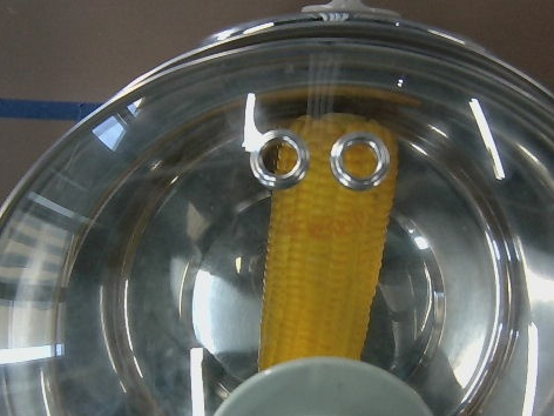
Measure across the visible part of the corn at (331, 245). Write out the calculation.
Real size ≈ 4.9 cm
Edge pixels: (269, 237), (383, 252)
Size in the image = √((383 − 269)² + (252 − 237)²) = 115 px
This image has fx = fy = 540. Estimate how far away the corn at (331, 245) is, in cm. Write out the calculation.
Depth = focal length × real size ÷ size in the image = 540 × 4.9 ÷ 115 = 23.0 cm
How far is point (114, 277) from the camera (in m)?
0.232
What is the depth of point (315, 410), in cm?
15.2
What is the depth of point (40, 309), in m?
0.198
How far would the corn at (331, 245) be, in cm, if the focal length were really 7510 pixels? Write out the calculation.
Depth = focal length × real size ÷ size in the image = 7510 × 4.9 ÷ 115 = 320.0 cm
